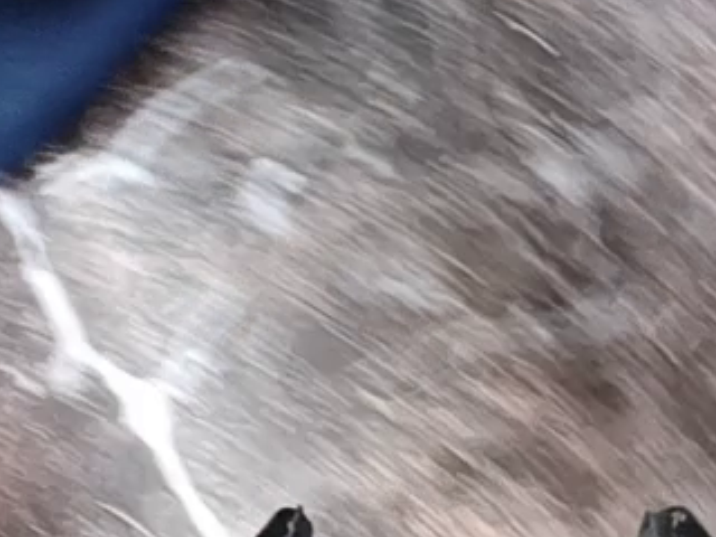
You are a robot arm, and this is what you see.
Operator: If you measured straight from point (488,424) to point (52,526) with a ruler, what would you get?
Robot: 136mm.
Operator: Work out how far point (338,191) is from point (618,280).
Robot: 78mm.
Operator: How far is point (618,280) from where the picture was taken?
Robot: 195mm.
Operator: the depth at point (148,39)?
Robot: 202mm.
Operator: How far is point (148,39) located from point (573,455)?
Robot: 162mm.
Operator: What is the depth value of point (256,464)?
Robot: 208mm.
